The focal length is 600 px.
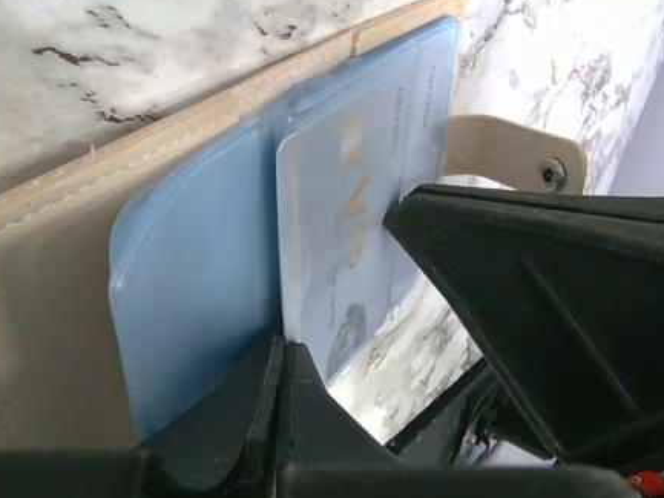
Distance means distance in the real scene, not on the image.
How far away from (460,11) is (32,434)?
0.158m

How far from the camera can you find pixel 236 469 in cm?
7.0

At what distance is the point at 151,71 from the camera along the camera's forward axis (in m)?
0.094

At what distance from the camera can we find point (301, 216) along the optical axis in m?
0.131

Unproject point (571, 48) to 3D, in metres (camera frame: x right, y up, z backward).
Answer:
(0.122, 0.102, -0.317)

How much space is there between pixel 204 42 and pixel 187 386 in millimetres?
62

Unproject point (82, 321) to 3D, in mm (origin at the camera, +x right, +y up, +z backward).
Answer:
(-40, -12, -94)

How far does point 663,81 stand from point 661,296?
67.5 cm

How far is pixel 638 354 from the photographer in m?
0.142

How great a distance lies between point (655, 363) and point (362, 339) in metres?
0.081

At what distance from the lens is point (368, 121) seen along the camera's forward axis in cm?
14.2

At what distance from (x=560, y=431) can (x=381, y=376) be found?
0.107m

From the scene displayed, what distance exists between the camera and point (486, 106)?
23.8cm

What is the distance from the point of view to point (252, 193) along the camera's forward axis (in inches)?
4.53

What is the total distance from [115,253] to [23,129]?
2.1 centimetres

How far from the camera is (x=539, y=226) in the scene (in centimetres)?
14.7

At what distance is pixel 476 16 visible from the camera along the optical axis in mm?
196

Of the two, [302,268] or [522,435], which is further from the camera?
[522,435]

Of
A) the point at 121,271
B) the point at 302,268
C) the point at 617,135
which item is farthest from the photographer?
the point at 617,135

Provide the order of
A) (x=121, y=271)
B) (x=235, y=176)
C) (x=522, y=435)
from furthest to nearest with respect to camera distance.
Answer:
1. (x=522, y=435)
2. (x=235, y=176)
3. (x=121, y=271)

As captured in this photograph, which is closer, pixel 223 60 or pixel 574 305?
pixel 223 60

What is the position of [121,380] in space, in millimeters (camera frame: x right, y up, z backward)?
(-38, -24, -107)
